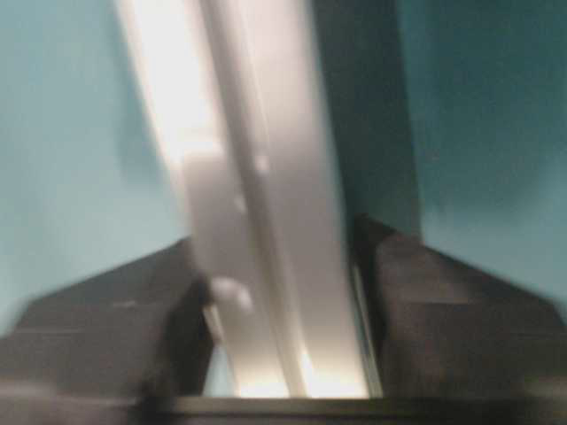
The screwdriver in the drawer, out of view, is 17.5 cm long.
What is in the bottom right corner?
A dark, blurry gripper finger.
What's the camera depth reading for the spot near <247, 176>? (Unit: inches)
4.3 in.
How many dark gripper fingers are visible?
Two.
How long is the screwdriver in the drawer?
17.5 cm.
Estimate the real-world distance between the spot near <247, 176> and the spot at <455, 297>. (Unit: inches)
1.7 in.
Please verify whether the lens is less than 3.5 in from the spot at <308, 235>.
No.
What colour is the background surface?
The background surface is teal.
